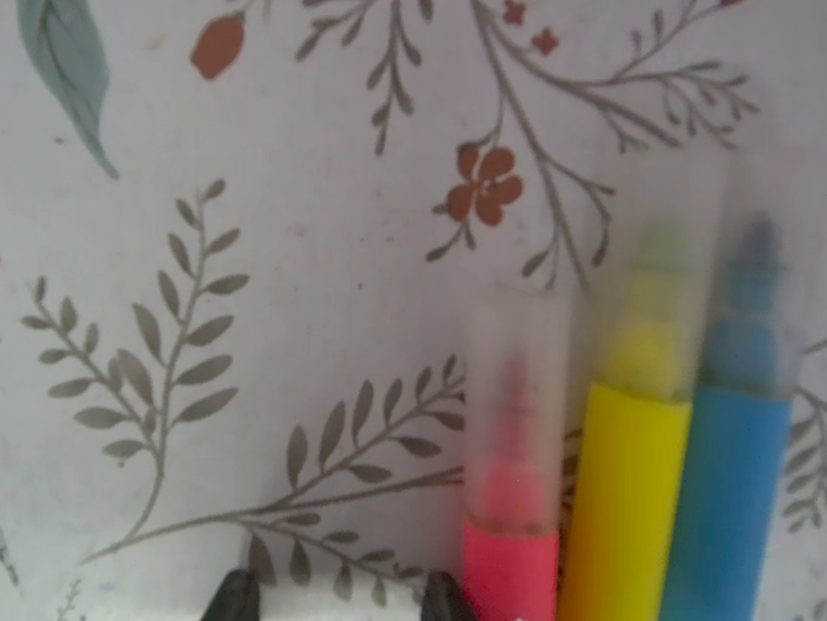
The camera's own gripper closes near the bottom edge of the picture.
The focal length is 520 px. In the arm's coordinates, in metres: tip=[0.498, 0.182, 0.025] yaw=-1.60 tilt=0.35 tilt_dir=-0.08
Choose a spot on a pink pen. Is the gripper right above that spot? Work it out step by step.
Pink pen: at (520, 328)
Where the gripper would land: (336, 589)
Error right in the picture ≈ 0.032 m
Error up in the picture ≈ 0.046 m
Picture right, in the arm's axes = (cos(yaw), sin(yaw)) = (cos(-1.60), sin(-1.60)) = (-0.029, -1.000)
Picture up, in the arm's axes = (-sin(yaw), cos(yaw)) = (1.000, -0.029)
Move = error right × picture right + error up × picture up = 0.032 × (-0.029, -1.000) + 0.046 × (1.000, -0.029) = (0.045, -0.033) m
Goal = tip + move = (0.498, 0.182) + (0.045, -0.033) = (0.543, 0.149) m
Distance to move = √(0.045² + (-0.033)²) = 0.056 m
Lined up (within 0.02 m)? 0.056 ≥ 0.02, so no
